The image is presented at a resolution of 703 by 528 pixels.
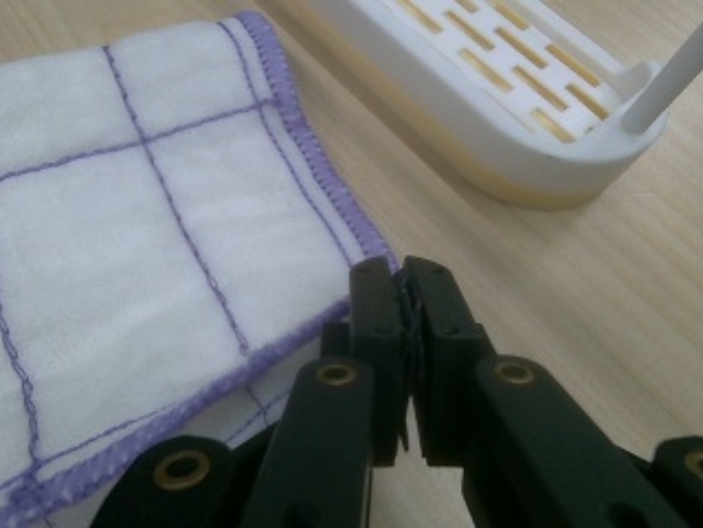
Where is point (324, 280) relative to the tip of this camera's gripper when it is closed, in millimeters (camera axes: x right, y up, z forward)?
(-16, 2, 20)

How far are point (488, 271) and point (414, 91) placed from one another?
0.058 m

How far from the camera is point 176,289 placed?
12.7 cm

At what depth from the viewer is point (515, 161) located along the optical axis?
0.132 m

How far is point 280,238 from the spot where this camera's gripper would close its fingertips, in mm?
40

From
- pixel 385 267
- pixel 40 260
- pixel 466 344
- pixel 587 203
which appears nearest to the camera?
pixel 466 344

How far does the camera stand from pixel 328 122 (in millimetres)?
155

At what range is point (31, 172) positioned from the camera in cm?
13.8

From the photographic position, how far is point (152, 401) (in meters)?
0.115

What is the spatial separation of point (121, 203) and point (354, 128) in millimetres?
74

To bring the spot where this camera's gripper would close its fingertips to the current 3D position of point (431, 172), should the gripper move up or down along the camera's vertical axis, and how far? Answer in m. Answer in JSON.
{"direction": "up", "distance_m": 0.035}

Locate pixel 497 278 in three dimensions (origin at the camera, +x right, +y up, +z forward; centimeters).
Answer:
(4.2, -0.4, 13.8)

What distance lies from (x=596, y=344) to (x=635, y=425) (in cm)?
2.2

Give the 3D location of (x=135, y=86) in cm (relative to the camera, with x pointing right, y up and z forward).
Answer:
(-7.0, 5.7, 15.4)

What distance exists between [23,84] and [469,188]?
145 millimetres

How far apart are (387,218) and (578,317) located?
0.061m

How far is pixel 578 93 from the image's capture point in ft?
0.507

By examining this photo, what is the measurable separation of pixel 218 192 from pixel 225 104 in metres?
0.033

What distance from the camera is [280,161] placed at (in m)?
0.147

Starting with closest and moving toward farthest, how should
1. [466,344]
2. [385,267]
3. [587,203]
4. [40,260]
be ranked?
[466,344] < [385,267] < [40,260] < [587,203]

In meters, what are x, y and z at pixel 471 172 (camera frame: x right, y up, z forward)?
(0.036, 0.028, 0.145)

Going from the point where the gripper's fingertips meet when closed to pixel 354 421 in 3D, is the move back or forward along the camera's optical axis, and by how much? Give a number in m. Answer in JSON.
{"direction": "back", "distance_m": 0.053}

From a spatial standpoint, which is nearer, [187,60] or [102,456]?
[102,456]

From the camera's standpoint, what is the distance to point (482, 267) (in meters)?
0.139

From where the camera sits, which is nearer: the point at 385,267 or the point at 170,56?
the point at 385,267

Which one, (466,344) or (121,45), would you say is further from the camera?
(121,45)

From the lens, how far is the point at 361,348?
0.076 m
